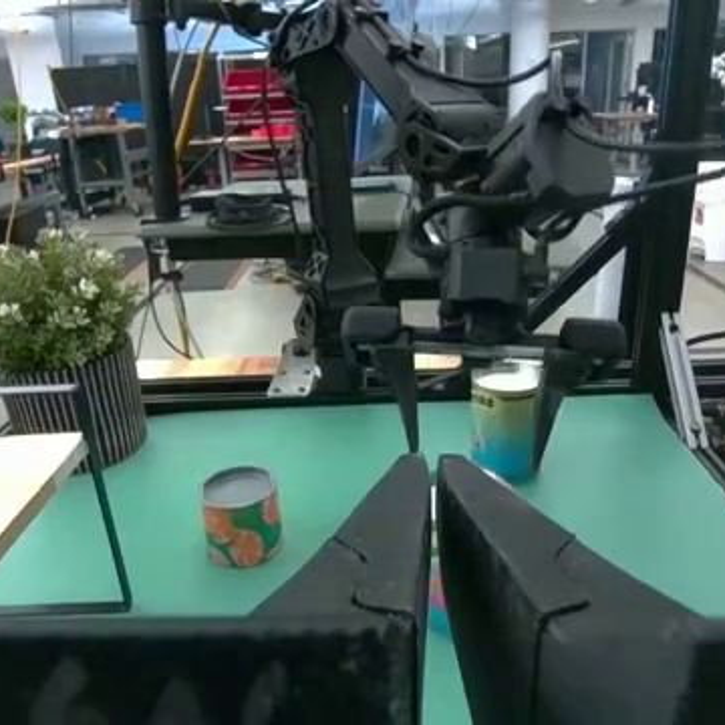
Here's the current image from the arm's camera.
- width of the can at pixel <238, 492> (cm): 5.8
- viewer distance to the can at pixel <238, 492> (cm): 52.1
